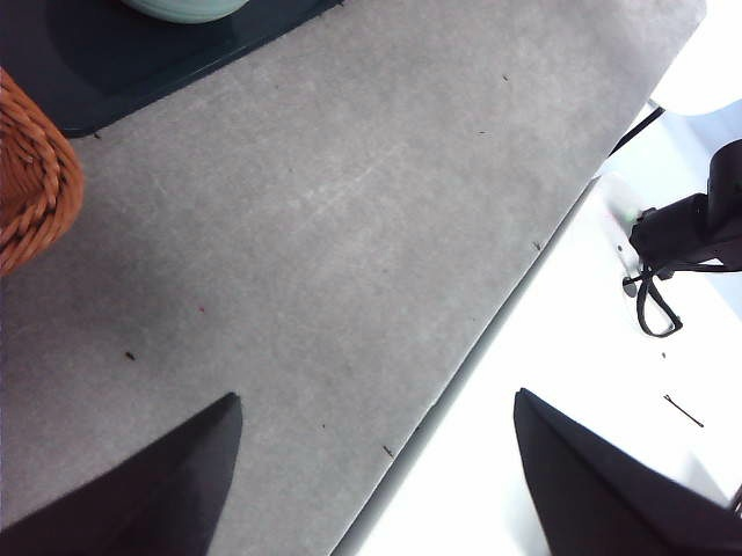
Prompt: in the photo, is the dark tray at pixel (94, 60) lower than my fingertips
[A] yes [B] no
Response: [B]

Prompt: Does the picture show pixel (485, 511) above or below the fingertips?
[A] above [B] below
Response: [B]

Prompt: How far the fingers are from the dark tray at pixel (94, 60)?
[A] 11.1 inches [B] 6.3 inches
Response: [A]

